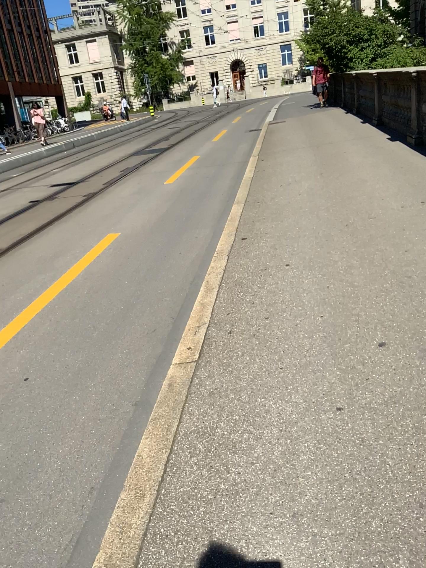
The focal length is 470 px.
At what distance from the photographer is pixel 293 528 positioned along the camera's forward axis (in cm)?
154

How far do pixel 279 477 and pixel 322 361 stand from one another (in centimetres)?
78

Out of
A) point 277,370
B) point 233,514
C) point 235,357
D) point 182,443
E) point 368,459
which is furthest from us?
point 235,357

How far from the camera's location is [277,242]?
4.21 m

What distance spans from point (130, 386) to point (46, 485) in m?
0.72

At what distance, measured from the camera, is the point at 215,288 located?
351 cm

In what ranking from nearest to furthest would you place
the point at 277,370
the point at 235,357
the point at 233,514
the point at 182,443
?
the point at 233,514
the point at 182,443
the point at 277,370
the point at 235,357

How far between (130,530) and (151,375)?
1.13 metres

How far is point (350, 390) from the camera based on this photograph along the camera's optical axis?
215cm

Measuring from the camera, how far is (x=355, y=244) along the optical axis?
387 cm

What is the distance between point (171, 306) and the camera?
140 inches

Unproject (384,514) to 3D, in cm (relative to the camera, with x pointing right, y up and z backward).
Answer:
(55, -76, -154)

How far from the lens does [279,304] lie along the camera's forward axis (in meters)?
3.07

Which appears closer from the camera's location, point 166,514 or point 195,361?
point 166,514

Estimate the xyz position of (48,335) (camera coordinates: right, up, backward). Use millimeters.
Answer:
(-1183, -378, -3387)

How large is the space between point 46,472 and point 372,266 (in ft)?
8.18

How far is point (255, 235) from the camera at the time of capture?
451 centimetres

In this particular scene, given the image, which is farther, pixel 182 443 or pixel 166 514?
pixel 182 443

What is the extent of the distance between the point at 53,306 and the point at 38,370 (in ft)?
3.49

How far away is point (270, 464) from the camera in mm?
1820

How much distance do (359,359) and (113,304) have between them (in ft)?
6.77

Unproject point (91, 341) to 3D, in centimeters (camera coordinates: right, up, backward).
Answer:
(-83, -40, -319)

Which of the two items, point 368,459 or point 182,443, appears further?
point 182,443
